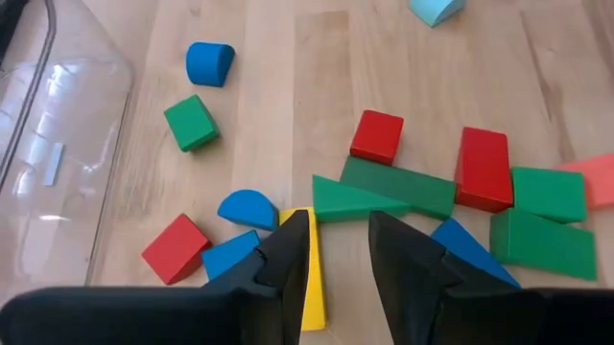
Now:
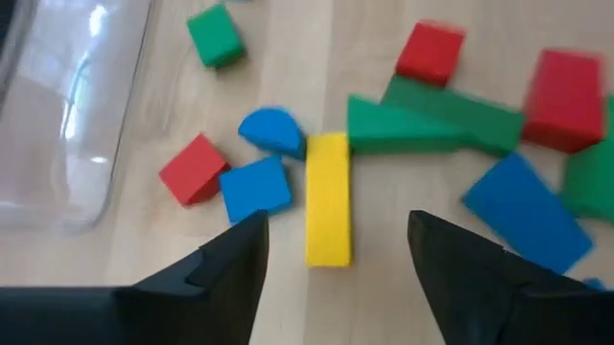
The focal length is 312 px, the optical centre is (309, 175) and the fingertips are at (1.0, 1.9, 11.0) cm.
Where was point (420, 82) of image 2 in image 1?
[371, 162]
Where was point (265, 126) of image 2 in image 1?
[242, 206]
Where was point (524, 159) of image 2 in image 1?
[459, 221]
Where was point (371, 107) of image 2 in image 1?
[332, 185]
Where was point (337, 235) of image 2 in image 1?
[314, 301]
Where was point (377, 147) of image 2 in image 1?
[340, 218]
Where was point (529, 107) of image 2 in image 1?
[458, 180]
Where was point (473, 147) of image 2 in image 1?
[418, 213]
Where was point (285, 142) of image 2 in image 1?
[260, 219]
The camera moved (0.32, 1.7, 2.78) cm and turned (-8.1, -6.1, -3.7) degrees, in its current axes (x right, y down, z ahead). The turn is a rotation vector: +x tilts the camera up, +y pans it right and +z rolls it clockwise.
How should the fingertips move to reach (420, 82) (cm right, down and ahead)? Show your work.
In image 1: (371, 162)
Lens distortion: small
Corrected for the turn = (371, 162) rotated by (8.1, 6.1, 3.7) degrees = (410, 122)
Shift in y = 122 - 82 = 40 px
Pixels from centre = 122 - 175 = -53 px
Depth = (focal length * move down - pixels from centre * move ahead) / shift = (312 * 1.7 - (-53) * 2.78) / 40 = (530.4 - (-147.34)) / 40 = 677.74 / 40 = 16.9 cm
Right of the camera = (x - centre x) * depth / focal length = (420 - 309) * 16.9 / 312 = 6.0 cm
Down from the camera = (y - centre y) * depth / focal length = (82 - 175) * 16.9 / 312 = -5.0 cm
Offset = (right, down, depth) - fingertips = (6.0, -5.0, 16.9) - (1.0, 1.9, 11.0) = (5.0, -6.9, 5.9) cm
Between the fingers? no
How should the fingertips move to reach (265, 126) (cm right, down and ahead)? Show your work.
In image 1: (242, 206)
Lens distortion: small
Corrected for the turn = (242, 206) rotated by (8.1, 6.1, 3.7) degrees = (276, 158)
Shift in y = 158 - 126 = 32 px
Pixels from centre = 158 - 175 = -17 px
Depth = (focal length * move down - pixels from centre * move ahead) / shift = (312 * 1.7 - (-17) * 2.78) / 32 = (530.4 - (-47.26)) / 32 = 577.66 / 32 = 18.1 cm
Right of the camera = (x - centre x) * depth / focal length = (265 - 309) * 18.1 / 312 = -2.6 cm
Down from the camera = (y - centre y) * depth / focal length = (126 - 175) * 18.1 / 312 = -2.8 cm
Offset = (right, down, depth) - fingertips = (-2.6, -2.8, 18.1) - (1.0, 1.9, 11.0) = (-3.6, -4.7, 7.1) cm
Between the fingers? no
